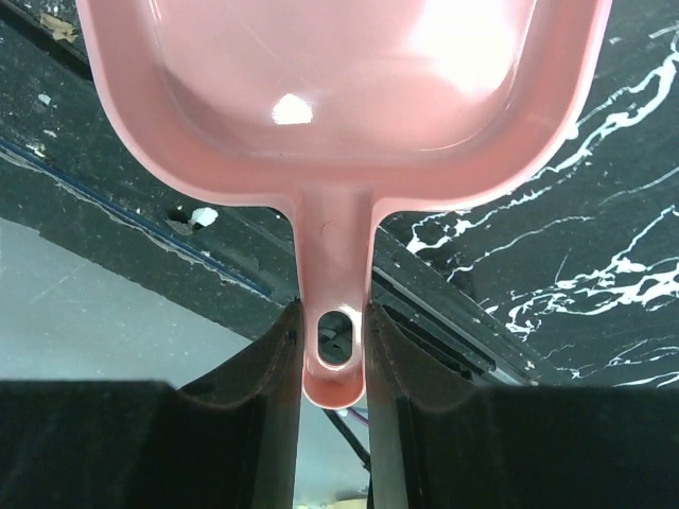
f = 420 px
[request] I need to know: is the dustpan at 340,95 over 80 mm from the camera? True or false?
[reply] true
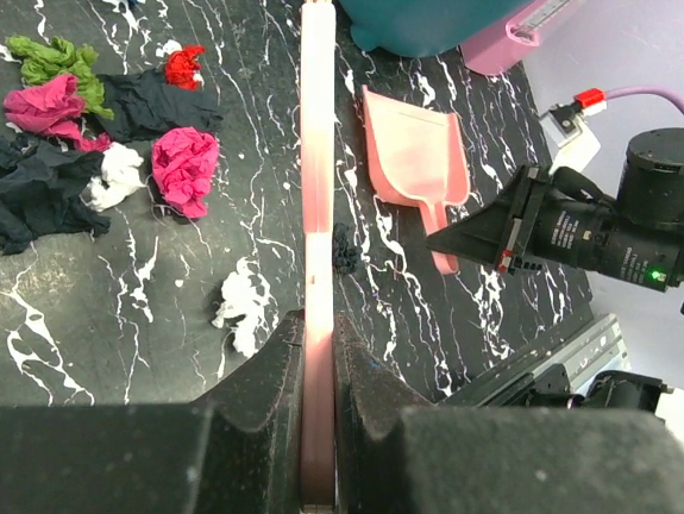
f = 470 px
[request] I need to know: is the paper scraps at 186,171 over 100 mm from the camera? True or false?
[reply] true
